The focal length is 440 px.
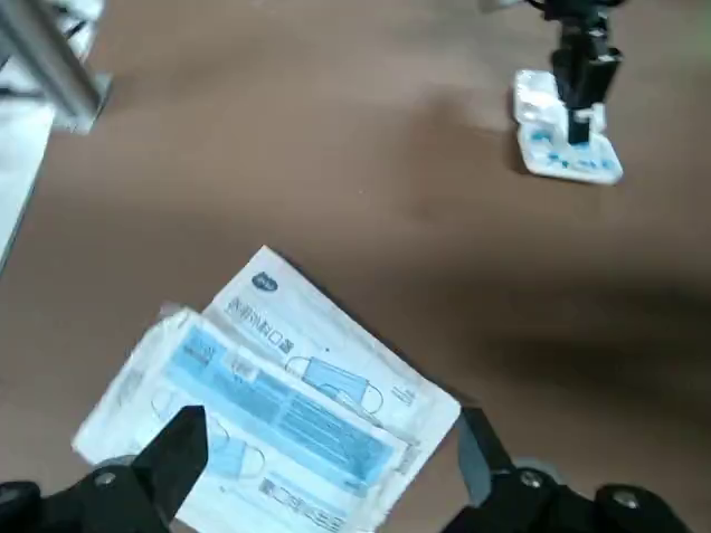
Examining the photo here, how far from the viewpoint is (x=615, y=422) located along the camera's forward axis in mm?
417

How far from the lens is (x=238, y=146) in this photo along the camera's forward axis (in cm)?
48.0

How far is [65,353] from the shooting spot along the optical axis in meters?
0.39

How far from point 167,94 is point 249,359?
1.063 ft

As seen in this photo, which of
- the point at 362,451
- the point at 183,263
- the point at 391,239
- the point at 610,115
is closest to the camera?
the point at 362,451

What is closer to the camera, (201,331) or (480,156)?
(201,331)

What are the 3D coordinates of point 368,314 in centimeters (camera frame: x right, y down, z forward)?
(1.3, 4.8, 43.0)

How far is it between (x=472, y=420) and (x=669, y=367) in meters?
0.43

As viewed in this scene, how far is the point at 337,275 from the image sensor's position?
1.446 feet

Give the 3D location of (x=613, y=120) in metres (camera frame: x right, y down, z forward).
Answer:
(0.329, -0.187, 0.549)

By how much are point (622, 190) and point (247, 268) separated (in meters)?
0.44

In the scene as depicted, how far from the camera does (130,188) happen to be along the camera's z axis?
451 mm

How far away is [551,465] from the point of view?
0.40 m

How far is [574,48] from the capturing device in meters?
0.42

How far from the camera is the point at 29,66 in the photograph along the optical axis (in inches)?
16.05

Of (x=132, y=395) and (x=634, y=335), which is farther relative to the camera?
(x=634, y=335)

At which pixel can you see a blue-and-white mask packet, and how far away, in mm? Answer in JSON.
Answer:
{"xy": [278, 402], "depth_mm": 368}

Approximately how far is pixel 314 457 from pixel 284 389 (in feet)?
0.20
